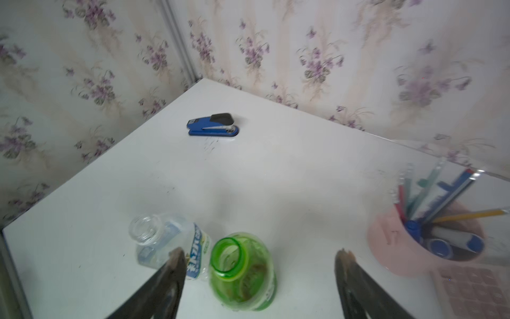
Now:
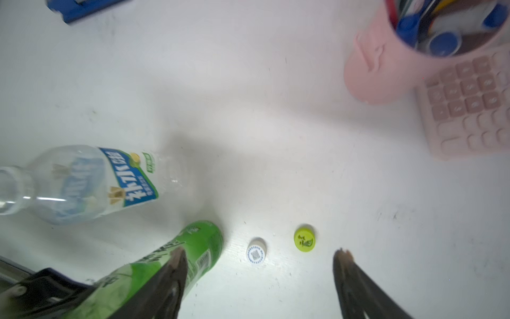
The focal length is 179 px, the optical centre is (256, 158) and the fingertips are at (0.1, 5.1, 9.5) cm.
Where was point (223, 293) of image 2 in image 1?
out of view
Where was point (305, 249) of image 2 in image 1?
out of view
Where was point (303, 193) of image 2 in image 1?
out of view
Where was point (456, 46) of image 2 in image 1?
[448, 253]
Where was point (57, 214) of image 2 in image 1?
[148, 250]
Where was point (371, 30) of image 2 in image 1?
[388, 217]
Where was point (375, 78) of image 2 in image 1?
[393, 251]
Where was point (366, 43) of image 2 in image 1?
[385, 224]
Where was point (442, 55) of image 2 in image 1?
[440, 255]
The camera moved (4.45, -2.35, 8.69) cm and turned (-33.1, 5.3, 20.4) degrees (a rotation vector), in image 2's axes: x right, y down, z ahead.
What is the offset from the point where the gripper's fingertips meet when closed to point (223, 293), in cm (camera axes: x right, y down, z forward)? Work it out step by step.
Same point in image 1: out of view, so can't triangulate
Depth by eye ≈ 28.5 cm
Right of the camera ≈ -5.4 cm
Down from the camera ≈ 20.1 cm
From the fingertips = (right, down, depth) - fingertips = (-5.4, 20.1, 28.5) - (0.1, 5.1, 9.5) = (-5.5, 15.0, 19.0) cm
Between the fingers? no
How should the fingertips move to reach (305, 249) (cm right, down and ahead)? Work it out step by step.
Same point in image 1: out of view, so can't triangulate
Depth by eye ≈ 25.8 cm
Right of the camera ≈ 7.0 cm
Down from the camera ≈ 12.2 cm
From the fingertips = (right, down, depth) - fingertips = (7.0, 12.2, 25.8) - (0.1, 5.1, 9.5) = (6.9, 7.1, 16.3) cm
Between the fingers? no
